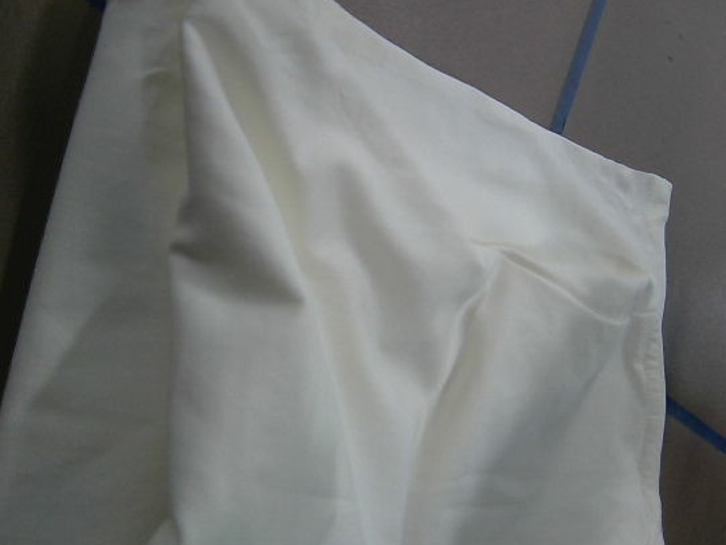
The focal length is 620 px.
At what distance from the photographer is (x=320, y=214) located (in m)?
0.207

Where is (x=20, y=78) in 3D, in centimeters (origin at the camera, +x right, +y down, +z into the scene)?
(-9.3, -5.3, 17.2)

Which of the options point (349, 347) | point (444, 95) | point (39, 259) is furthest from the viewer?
point (444, 95)

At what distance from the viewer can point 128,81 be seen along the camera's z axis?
0.585 ft

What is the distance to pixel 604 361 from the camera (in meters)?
0.313

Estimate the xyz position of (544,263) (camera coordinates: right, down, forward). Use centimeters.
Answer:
(8.1, -0.4, 27.9)

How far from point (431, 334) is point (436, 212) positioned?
0.153 ft

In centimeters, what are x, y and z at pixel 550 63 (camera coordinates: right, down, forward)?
(9.2, -10.3, 30.6)

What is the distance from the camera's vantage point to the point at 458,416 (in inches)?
10.01

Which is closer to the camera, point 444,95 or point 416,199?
point 416,199

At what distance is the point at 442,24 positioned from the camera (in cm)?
26.2

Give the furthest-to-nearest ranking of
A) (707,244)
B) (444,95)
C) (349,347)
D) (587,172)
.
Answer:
(707,244), (587,172), (444,95), (349,347)

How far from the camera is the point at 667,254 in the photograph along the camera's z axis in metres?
0.377

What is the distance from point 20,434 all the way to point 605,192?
285 mm

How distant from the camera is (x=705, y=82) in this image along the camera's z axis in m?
0.400

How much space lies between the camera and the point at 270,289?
0.175 m

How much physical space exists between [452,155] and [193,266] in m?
0.127

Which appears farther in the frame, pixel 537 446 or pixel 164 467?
pixel 537 446

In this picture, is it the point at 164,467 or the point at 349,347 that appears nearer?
the point at 164,467

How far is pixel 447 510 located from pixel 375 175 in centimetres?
14.0

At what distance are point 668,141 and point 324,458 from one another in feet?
1.020

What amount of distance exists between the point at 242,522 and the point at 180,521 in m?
0.016

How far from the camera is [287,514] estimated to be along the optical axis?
0.542 feet
